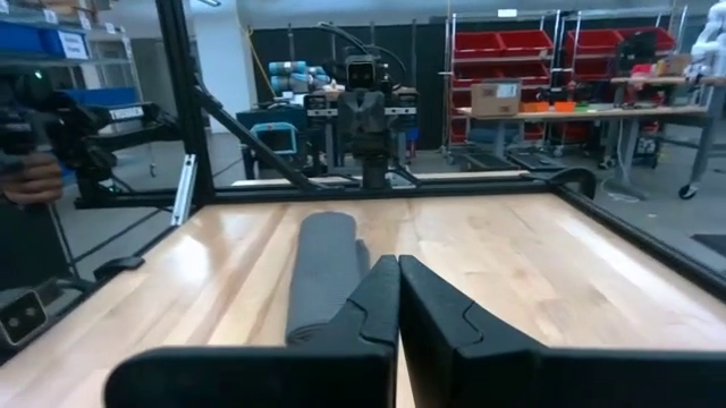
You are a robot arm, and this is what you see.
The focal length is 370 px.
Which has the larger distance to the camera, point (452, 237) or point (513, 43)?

point (513, 43)

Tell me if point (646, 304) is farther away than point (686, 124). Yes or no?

no

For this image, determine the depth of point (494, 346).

roughly 0.06 m

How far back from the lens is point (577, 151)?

roughly 3.76 m

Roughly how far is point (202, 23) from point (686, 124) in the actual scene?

roughly 4.67 m

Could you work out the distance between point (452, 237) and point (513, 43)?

roughly 3.84 m

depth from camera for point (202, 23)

roughly 4.12 m

